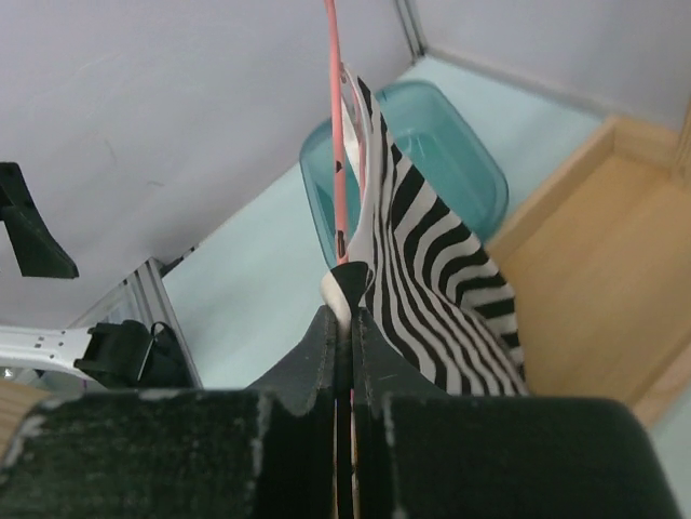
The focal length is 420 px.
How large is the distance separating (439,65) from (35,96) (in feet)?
2.297

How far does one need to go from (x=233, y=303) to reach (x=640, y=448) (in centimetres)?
71.7

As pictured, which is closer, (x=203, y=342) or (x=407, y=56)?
(x=203, y=342)

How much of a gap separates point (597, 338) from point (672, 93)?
0.334 metres

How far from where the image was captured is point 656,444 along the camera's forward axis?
0.379 m

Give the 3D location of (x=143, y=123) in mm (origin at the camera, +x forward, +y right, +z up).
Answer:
(732, -362, 241)

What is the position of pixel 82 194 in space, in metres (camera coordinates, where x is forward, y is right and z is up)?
(0.746, -0.478, 0.121)

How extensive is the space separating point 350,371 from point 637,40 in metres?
0.626

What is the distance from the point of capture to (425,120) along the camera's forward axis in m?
0.717

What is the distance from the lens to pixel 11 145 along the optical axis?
652 millimetres

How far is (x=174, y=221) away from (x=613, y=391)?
799 mm

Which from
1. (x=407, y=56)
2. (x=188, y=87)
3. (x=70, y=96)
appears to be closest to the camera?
(x=70, y=96)

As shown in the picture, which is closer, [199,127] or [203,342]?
[203,342]

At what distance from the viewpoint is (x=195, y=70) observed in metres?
0.728

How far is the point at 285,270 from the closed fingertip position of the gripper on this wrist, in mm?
562

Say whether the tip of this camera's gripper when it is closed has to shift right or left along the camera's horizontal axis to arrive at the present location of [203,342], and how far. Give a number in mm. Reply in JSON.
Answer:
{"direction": "left", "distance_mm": 240}

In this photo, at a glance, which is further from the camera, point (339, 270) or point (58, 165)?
point (58, 165)

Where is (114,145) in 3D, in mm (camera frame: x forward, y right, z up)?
(730, -410, 203)

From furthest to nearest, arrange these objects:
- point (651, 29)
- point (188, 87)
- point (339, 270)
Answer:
point (188, 87)
point (651, 29)
point (339, 270)

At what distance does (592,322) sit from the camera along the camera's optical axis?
1.500ft

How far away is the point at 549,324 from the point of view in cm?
47.5

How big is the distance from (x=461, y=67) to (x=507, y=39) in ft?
0.392

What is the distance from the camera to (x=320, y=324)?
0.121 m

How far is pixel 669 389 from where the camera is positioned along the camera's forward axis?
359 millimetres

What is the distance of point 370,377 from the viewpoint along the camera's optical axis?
0.275 feet

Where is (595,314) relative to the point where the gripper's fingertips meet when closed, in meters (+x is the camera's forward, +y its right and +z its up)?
(0.311, 0.271, -0.040)

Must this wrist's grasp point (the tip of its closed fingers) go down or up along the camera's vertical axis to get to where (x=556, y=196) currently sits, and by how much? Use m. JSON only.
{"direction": "up", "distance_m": 0.100}
